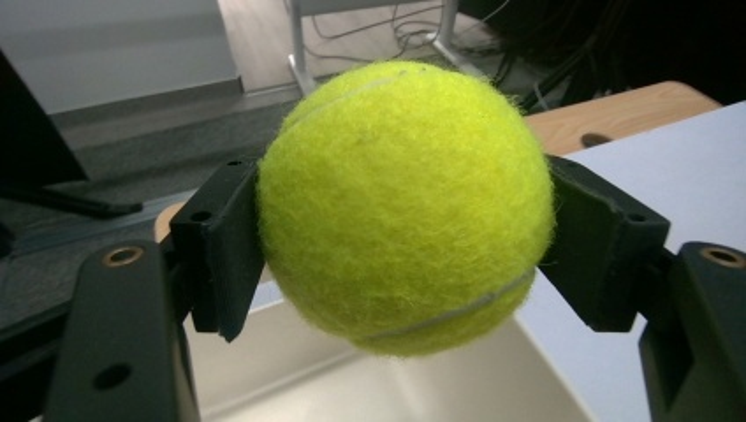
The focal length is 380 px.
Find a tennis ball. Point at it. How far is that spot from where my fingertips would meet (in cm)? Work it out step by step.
Where the fingertips would meet: pixel (389, 194), depth ≈ 10.8 cm
Tennis ball: pixel (405, 185), depth ≈ 5.7 cm
Ahead = object depth - fingertip depth = 5.7 - 10.8 = -5.1 cm
Right of the fingertips ≈ 0.0 cm
Down from the fingertips ≈ 0.1 cm
Distance = √(ahead² + right² + down²) = √((-5.1)² + 0.0² + 0.1²) = 5.1 cm
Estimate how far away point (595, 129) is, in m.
0.533
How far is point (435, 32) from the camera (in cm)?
217.3
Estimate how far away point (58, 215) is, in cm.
118.9
